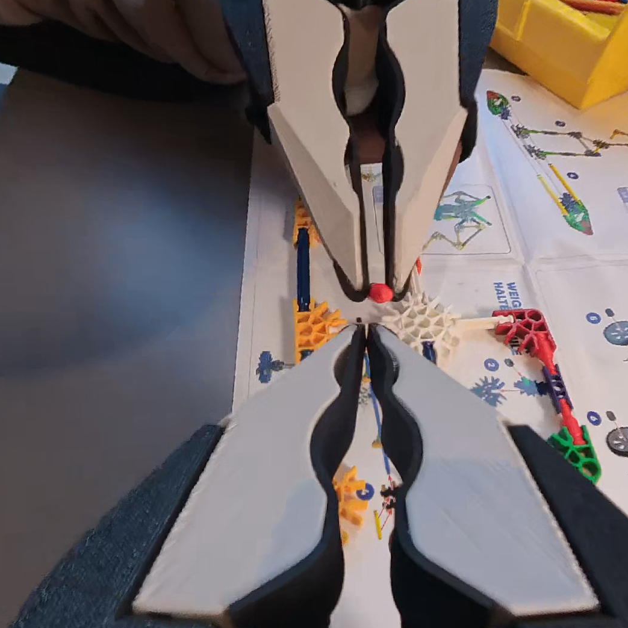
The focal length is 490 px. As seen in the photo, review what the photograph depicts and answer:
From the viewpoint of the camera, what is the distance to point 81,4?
30.4 centimetres

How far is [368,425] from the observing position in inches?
7.65

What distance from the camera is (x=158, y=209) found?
0.276 m

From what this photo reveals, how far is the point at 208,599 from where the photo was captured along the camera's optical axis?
0.062 meters

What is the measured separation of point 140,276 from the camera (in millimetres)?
247

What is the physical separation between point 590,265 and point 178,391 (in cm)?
21.4

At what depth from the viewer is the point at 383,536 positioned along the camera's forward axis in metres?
0.166

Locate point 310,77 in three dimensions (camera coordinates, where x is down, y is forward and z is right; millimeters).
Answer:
(-72, 165, 0)

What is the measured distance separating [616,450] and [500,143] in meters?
0.207

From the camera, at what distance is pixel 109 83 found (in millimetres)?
340

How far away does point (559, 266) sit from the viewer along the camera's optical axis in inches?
9.69

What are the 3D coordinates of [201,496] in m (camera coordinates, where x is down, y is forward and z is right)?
(0.031, 0.079, -0.018)

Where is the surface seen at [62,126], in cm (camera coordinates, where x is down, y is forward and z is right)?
(-10.4, 32.0, -14.2)

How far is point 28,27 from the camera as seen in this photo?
13.48 inches
